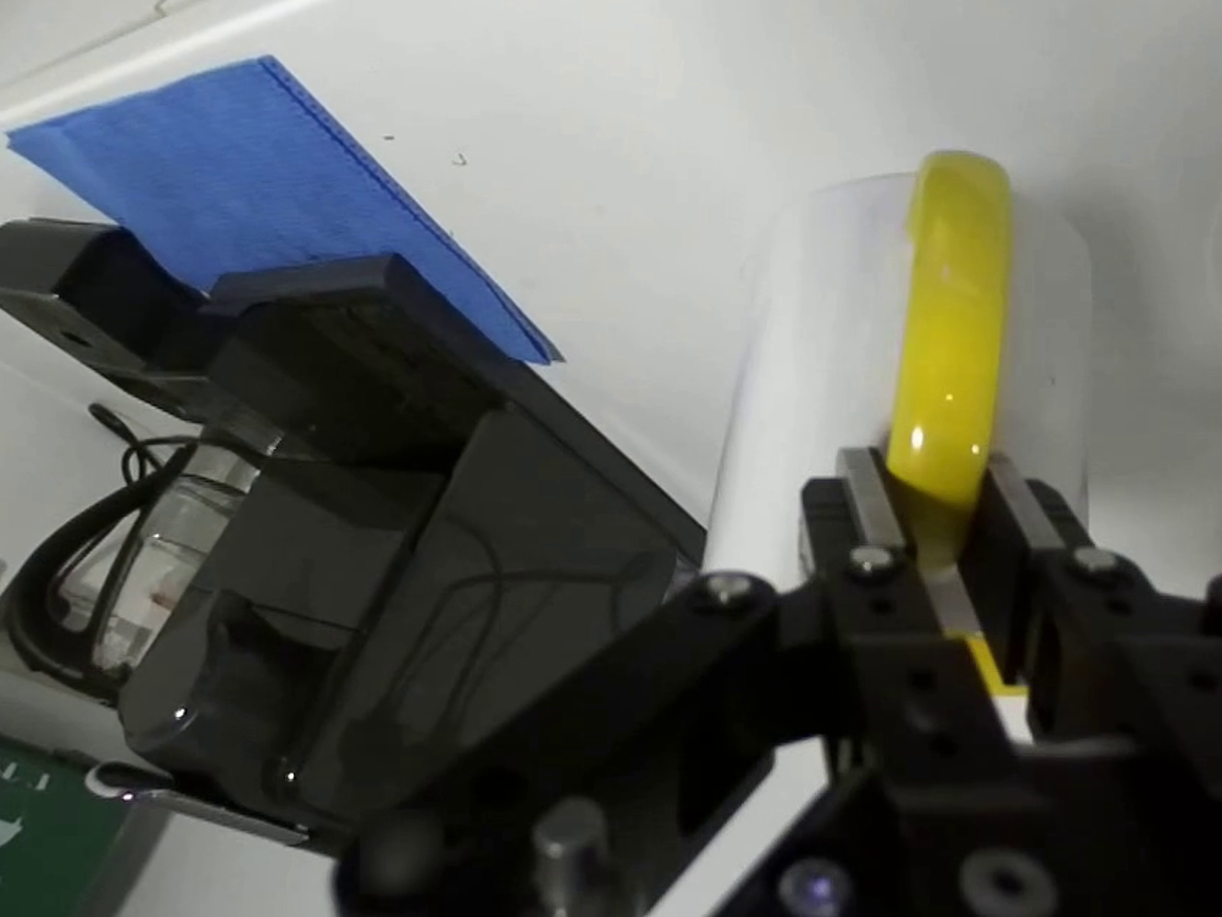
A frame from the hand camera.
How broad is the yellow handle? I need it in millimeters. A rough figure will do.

15 millimeters.

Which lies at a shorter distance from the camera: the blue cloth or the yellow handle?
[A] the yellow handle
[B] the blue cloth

[A] the yellow handle

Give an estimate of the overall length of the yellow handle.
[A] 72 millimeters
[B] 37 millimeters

[A] 72 millimeters

